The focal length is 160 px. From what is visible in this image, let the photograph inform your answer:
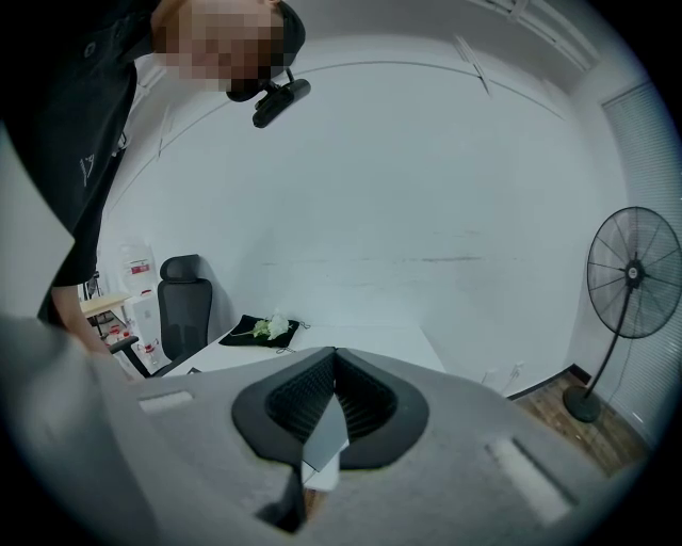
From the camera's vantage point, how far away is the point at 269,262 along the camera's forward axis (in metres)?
0.733

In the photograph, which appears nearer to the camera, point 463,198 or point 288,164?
point 463,198

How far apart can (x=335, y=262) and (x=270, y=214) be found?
0.377 metres

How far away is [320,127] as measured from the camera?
0.592m

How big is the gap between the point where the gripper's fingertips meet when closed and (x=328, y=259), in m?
0.584

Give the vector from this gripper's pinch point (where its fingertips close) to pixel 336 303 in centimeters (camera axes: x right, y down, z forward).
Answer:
(0.3, 9.4, 60.1)

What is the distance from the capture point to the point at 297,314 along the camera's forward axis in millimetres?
750

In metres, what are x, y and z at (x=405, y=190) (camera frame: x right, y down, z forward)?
(0.276, -0.323, 0.585)

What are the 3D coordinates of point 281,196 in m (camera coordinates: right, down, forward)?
(-0.249, -0.332, 0.673)

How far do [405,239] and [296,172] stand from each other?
552 mm

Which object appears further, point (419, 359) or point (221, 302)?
point (221, 302)

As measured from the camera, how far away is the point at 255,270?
2.474 ft

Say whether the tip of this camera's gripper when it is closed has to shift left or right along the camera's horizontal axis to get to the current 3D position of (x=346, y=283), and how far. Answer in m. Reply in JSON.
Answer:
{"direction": "right", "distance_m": 0.049}

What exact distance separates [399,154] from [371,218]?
304mm

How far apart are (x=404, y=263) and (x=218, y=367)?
2.655 ft

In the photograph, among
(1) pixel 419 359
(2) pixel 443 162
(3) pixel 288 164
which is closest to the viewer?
(1) pixel 419 359

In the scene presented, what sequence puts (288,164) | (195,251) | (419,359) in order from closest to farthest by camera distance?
(419,359) → (288,164) → (195,251)

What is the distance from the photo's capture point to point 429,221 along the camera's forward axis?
1.927 ft

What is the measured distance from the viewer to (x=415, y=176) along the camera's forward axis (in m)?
0.568

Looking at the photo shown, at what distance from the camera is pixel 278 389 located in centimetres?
5.5

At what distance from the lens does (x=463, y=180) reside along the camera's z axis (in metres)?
0.531

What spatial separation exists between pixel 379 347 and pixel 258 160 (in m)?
1.001

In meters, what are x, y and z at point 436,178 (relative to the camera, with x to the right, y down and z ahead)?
(0.410, -0.378, 0.553)

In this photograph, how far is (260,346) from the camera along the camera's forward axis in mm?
594

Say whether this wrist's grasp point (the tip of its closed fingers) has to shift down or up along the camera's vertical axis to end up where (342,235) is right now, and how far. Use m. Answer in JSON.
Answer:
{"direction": "up", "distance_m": 0.198}

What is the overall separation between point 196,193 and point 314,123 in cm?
81.5

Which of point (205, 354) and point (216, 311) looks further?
point (216, 311)
